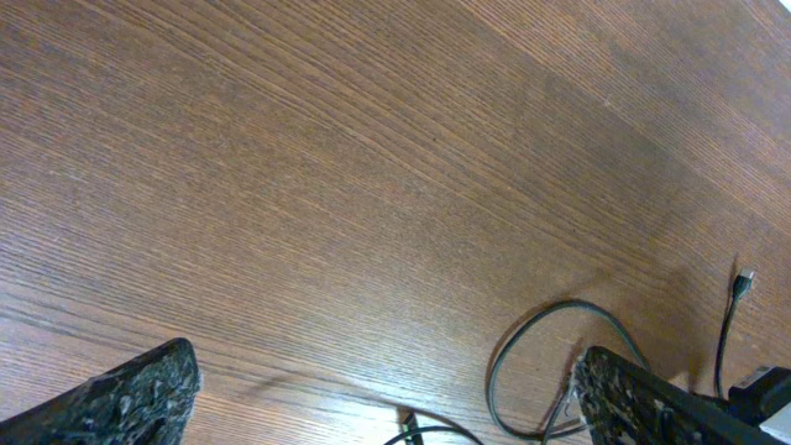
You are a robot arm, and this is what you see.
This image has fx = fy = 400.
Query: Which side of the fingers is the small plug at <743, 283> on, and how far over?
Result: 30.9cm to the right
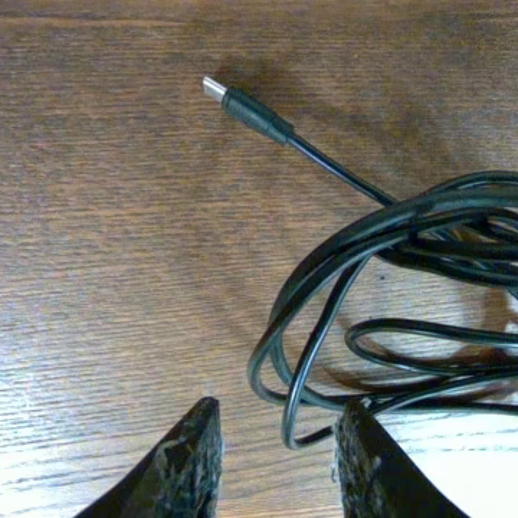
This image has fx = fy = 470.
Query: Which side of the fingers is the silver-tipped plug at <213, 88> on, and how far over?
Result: 2.1cm to the left
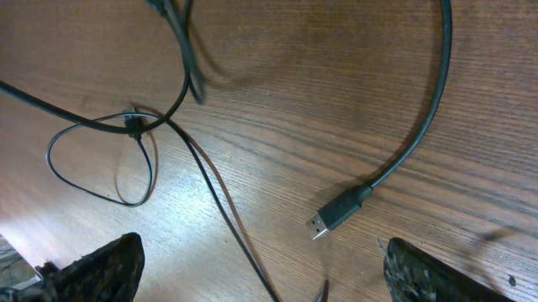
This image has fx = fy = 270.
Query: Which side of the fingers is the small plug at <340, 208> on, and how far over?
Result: 4.8cm to the right
